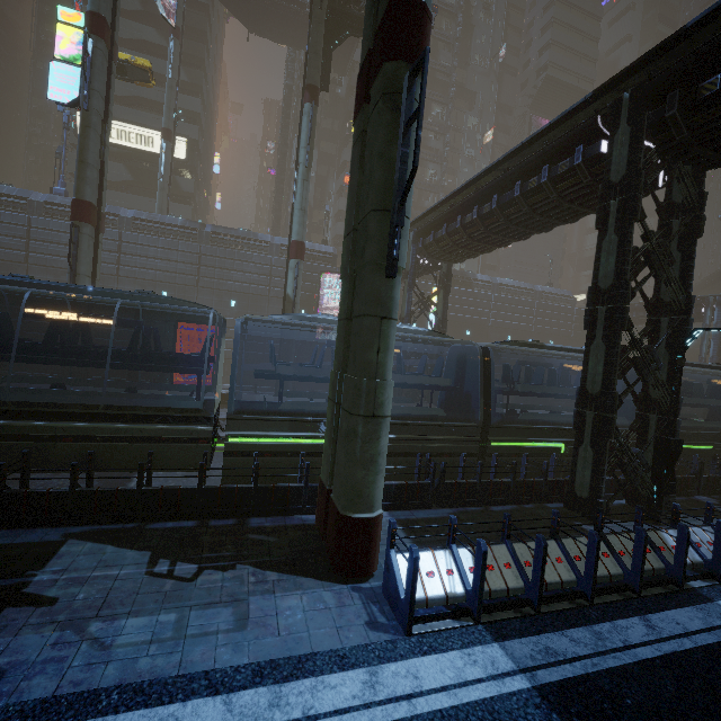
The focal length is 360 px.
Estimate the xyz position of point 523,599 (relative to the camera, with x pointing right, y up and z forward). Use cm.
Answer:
(278, -409, 616)

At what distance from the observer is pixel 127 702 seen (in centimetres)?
401

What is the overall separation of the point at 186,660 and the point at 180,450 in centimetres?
545

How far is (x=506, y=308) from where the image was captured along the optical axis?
134 feet

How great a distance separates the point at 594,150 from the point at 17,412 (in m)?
16.9

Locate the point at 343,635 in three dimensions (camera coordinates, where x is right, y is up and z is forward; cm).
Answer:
(-25, -400, 523)

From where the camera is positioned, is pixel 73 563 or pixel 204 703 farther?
pixel 73 563

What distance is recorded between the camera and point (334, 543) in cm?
664

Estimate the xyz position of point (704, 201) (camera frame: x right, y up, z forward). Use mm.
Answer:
(9927, 4598, 10398)

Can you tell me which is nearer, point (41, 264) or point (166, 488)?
point (166, 488)

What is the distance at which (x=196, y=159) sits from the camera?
4109 centimetres

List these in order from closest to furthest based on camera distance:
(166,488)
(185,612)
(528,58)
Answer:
(185,612) < (166,488) < (528,58)

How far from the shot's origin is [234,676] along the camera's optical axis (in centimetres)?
444

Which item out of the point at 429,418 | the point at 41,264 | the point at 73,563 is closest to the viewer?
the point at 73,563

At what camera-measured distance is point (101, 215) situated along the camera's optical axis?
19312 millimetres

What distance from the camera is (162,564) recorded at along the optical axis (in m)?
6.43

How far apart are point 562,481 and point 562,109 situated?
64.3 metres

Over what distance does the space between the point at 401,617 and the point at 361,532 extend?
139 centimetres

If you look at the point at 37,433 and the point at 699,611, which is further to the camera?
the point at 37,433

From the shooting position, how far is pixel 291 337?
21.3m

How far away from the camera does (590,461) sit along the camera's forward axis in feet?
33.3

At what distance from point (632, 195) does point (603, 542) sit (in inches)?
345

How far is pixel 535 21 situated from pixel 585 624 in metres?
75.8
